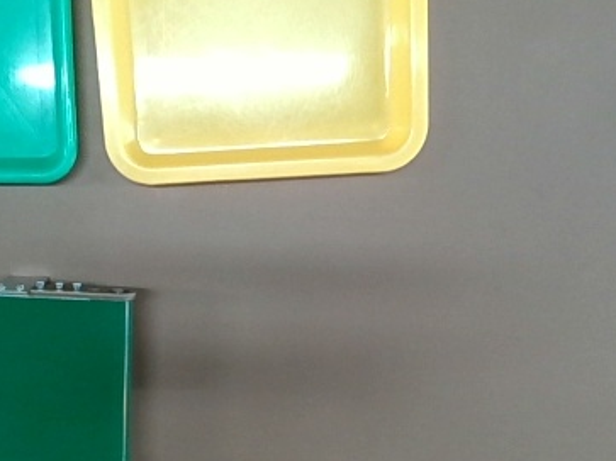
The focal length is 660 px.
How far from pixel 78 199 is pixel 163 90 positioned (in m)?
0.118

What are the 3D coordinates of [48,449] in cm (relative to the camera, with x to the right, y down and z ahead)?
(-21.2, 17.9, 50.6)

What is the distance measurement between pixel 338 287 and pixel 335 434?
14.0 centimetres

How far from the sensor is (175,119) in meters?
0.558

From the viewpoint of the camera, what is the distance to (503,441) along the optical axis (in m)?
0.627

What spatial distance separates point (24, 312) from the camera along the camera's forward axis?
49.5 centimetres

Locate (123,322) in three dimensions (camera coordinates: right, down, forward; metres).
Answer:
(-0.147, 0.073, 0.508)

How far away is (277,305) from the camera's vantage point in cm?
58.6

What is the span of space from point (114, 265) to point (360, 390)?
25.1cm

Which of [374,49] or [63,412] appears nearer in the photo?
[63,412]

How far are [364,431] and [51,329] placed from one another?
29.8cm

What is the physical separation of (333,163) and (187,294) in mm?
170

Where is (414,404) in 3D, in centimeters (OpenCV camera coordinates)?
(9.8, 16.2, 61.2)

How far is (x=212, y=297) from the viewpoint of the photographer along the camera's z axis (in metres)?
0.578

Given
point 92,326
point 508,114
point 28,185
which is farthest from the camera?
point 508,114

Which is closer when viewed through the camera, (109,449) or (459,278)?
(109,449)

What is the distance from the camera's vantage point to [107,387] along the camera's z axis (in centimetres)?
51.1

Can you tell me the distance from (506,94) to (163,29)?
0.295m

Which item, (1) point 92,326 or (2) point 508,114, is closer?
(1) point 92,326

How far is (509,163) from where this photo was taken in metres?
0.596

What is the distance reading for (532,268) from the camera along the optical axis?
0.610m

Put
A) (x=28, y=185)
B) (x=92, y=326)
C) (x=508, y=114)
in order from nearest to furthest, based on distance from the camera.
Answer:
(x=92, y=326)
(x=28, y=185)
(x=508, y=114)

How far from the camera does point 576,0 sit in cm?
58.7
